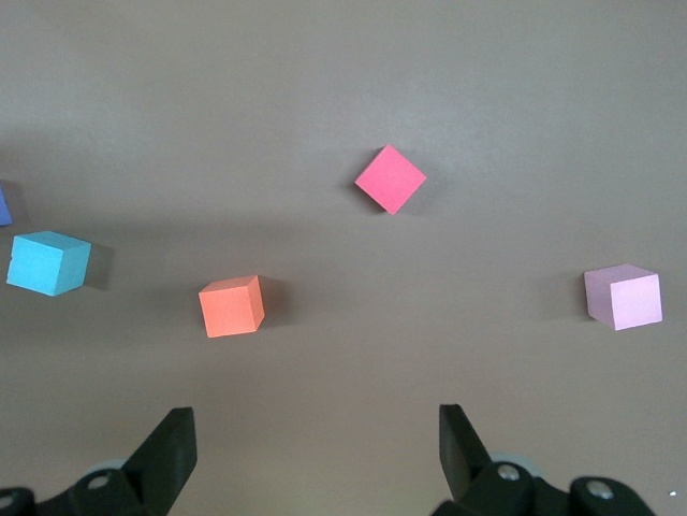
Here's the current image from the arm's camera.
left or right from the jaws to the orange block: Left.
the orange block forward offset from fingertips along the approach axis: 34.4 centimetres.
